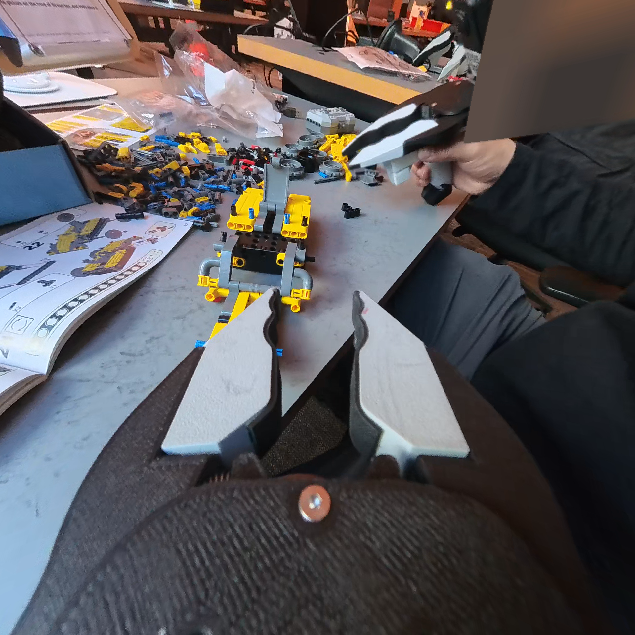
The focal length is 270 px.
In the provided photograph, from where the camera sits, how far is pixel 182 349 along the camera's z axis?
0.606 feet

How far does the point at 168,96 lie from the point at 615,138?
3.590 feet

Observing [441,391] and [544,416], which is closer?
[441,391]

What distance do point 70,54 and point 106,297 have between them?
46.6cm

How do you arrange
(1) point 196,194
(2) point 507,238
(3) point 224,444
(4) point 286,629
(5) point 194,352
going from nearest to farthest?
(4) point 286,629 < (3) point 224,444 < (5) point 194,352 < (1) point 196,194 < (2) point 507,238

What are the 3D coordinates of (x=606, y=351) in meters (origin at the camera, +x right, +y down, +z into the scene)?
(0.208, 0.024, 0.191)

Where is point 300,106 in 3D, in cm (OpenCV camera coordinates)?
(-4.2, -51.6, 65.1)

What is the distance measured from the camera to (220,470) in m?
0.065

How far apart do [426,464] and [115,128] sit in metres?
0.579

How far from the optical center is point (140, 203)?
280mm

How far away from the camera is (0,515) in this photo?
0.389 feet

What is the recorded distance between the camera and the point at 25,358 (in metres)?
0.158

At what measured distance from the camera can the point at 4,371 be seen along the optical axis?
0.487 feet

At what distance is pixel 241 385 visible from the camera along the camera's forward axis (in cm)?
7.9

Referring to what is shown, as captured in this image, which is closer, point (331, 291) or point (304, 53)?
point (331, 291)

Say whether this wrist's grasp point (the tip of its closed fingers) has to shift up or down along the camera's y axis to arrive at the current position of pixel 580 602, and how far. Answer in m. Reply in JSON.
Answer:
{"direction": "down", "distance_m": 0.060}

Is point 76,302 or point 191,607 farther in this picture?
point 76,302

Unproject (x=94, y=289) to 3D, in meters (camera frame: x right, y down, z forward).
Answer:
(-0.160, -0.020, 0.191)

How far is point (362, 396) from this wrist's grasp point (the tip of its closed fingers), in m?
0.086

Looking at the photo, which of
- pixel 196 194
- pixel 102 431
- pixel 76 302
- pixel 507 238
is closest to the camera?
pixel 102 431

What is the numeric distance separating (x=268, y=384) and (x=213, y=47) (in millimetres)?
597

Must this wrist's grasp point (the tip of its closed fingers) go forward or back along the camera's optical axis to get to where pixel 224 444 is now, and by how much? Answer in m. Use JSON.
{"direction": "back", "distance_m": 0.089}

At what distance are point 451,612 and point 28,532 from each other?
173 mm

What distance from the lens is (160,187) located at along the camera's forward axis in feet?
1.018

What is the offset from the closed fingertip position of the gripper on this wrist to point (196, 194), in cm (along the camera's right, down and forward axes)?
(-13.9, -12.7, 15.4)

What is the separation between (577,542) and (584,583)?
0.163 metres

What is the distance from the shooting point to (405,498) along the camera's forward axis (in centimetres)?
5.1
